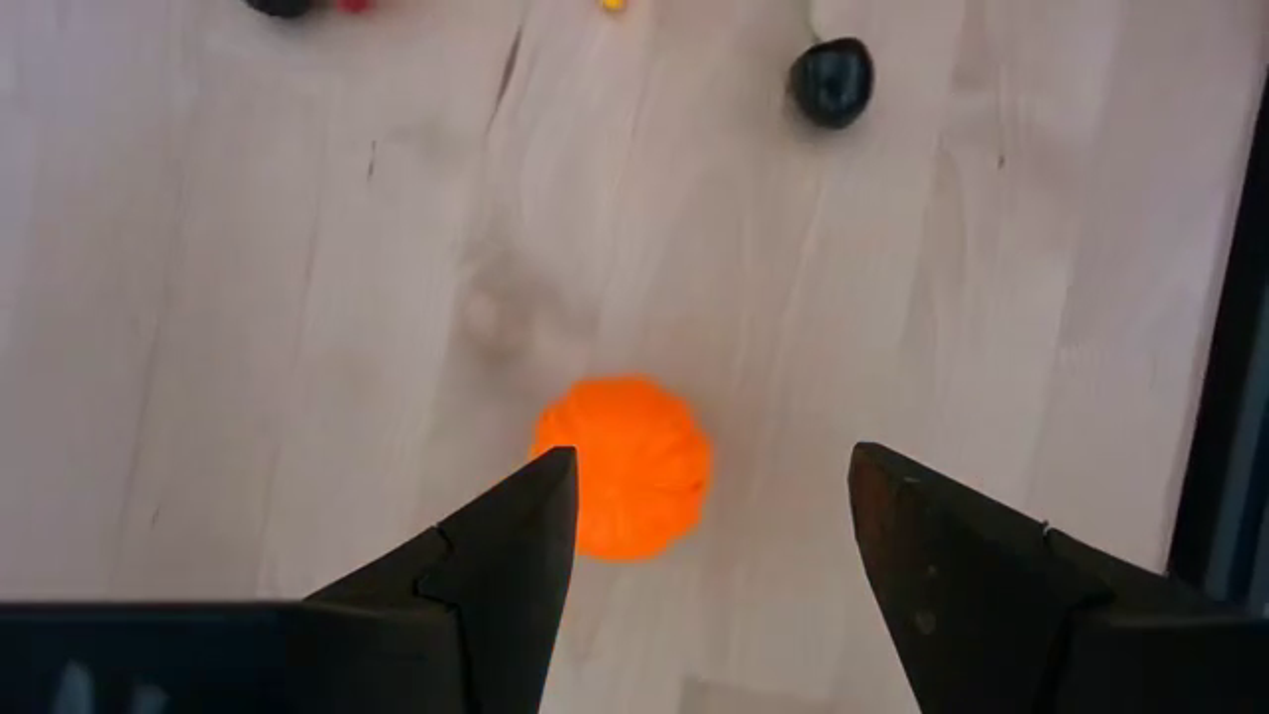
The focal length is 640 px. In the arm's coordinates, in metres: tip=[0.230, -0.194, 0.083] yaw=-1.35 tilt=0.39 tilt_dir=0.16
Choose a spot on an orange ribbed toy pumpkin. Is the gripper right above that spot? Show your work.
Orange ribbed toy pumpkin: pixel (627, 425)
Where the gripper would land: (673, 444)
Gap right in the picture ~ -0.012 m
Gap up in the picture ~ 0.005 m
Picture right, in the arm's axes = (cos(yaw), sin(yaw)) = (cos(-1.35), sin(-1.35)) = (0.219, -0.976)
Picture up, in the arm's axes = (-sin(yaw), cos(yaw)) = (0.976, 0.219)
Move = gap right * picture right + gap up * picture up = -0.012 * (0.219, -0.976) + 0.005 * (0.976, 0.219) = (0.002, 0.013) m
New position = tip + move = (0.230, -0.194) + (0.002, 0.013) = (0.232, -0.181) m
Distance to move = sqrt(0.002**2 + 0.013**2) = 0.013 m
Lined up (within 0.02 m)? 0.013 < 0.02, so yes
